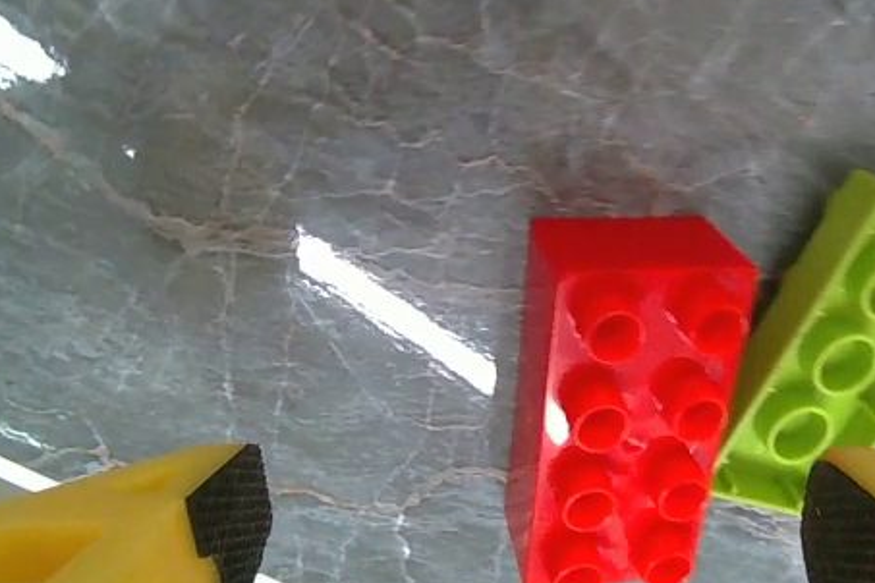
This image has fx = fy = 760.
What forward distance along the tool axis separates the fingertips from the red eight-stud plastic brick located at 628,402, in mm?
24

